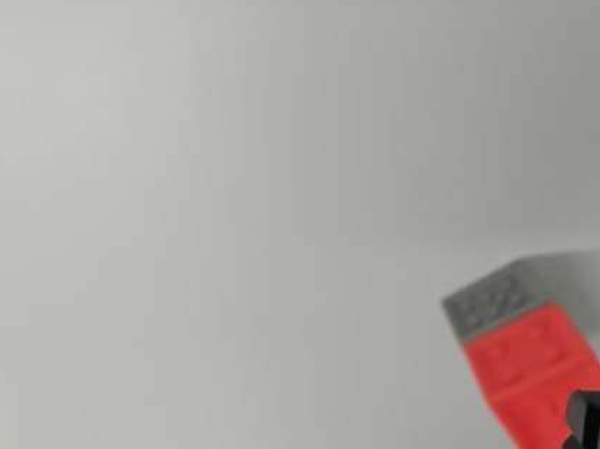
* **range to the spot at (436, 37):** 0.393 meters
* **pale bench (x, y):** (252, 83)
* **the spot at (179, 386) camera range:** 0.465 meters
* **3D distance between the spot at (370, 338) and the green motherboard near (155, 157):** not in the image
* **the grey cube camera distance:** 0.412 meters
